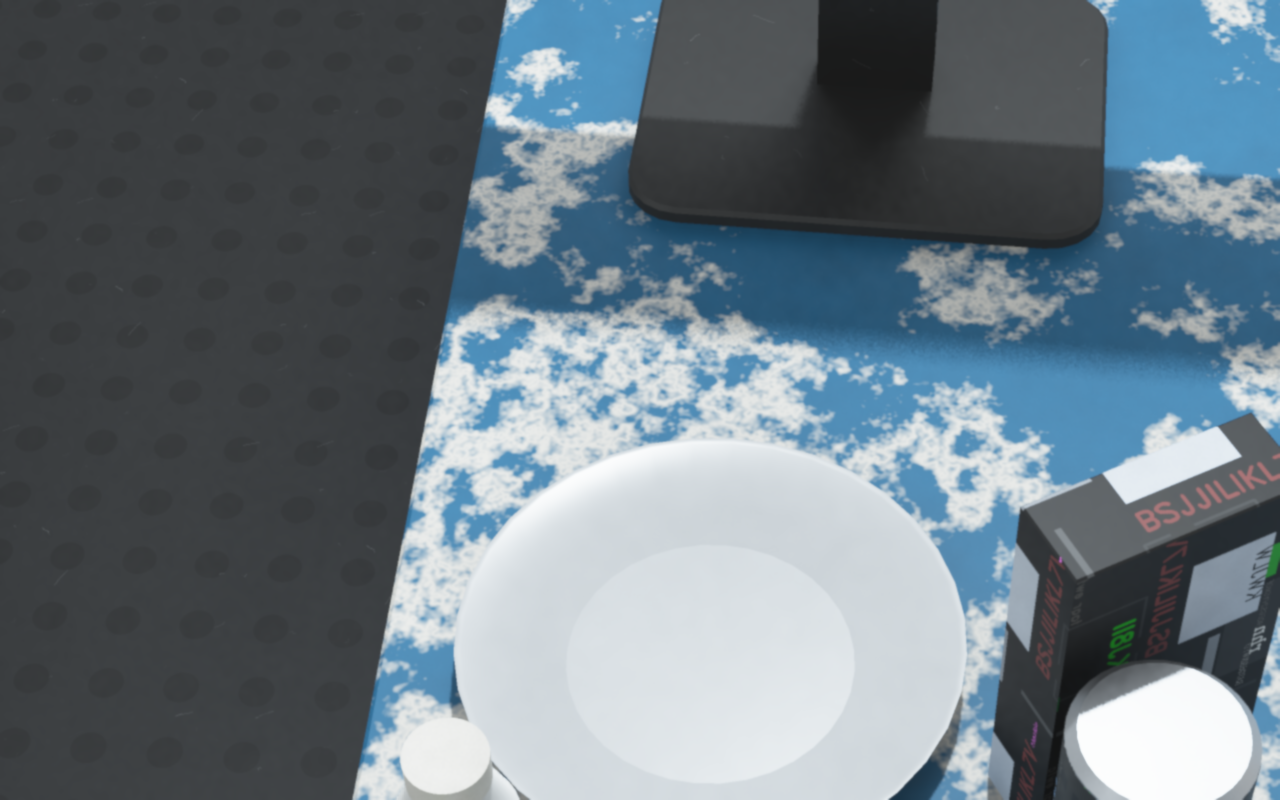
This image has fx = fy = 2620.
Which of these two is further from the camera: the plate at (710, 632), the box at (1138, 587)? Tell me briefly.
The plate, I'd say.
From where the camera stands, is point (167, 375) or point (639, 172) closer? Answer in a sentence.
Point (639, 172) is the nearer one.
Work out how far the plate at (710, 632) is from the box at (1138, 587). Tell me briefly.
About 8.9 in.
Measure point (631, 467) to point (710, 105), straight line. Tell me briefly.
roughly 9.1 in
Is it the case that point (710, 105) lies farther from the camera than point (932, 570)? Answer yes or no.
yes
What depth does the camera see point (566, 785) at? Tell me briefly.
Roughly 39.4 in.
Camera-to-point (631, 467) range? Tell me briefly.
43.1 in, roughly.
